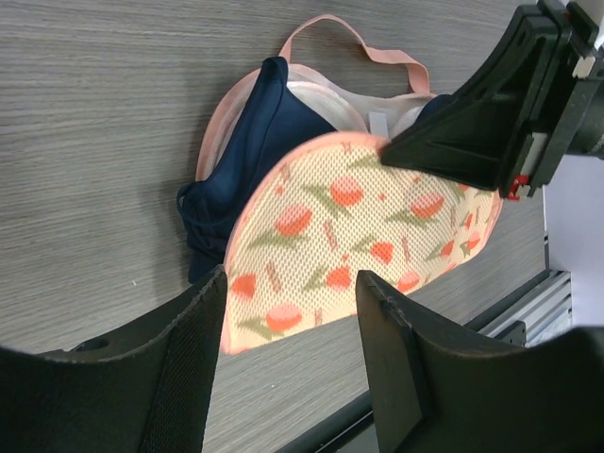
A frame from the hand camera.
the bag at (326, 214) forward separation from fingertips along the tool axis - 9 cm.
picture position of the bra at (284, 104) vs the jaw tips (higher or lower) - Higher.
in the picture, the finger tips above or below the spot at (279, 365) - Above.
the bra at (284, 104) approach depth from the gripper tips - 14 cm.
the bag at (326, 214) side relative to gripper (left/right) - Right.
